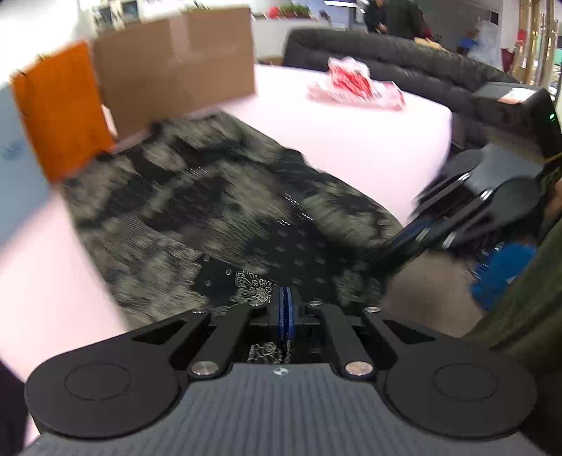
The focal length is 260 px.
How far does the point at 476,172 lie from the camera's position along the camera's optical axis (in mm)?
204

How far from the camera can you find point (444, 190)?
21.2 cm

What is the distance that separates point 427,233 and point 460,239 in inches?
1.17

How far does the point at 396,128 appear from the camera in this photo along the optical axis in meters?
0.548

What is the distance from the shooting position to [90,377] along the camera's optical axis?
0.151 feet

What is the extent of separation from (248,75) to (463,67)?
51.96 inches

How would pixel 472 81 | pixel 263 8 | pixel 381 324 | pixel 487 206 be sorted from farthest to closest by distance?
pixel 263 8
pixel 472 81
pixel 487 206
pixel 381 324

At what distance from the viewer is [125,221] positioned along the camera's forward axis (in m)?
0.316

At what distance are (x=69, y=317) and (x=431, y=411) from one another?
13.32 inches

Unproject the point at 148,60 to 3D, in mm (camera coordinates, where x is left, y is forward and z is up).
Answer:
(301, 427, 380)

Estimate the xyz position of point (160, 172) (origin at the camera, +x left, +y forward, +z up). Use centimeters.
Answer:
(20.5, 39.2, 9.9)

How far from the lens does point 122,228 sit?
1.010 feet

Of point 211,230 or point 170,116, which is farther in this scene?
point 170,116

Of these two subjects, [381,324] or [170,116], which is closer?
[381,324]

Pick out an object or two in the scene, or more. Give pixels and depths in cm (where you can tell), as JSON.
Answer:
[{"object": "orange paper bag", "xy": [59, 112]}, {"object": "brown cardboard box", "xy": [175, 62], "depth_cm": 47.1}, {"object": "pale pink tabletop", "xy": [351, 140], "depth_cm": 48.9}]

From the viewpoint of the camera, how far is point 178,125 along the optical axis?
0.506m

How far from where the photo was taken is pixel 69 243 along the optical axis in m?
0.299

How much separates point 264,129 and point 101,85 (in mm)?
392
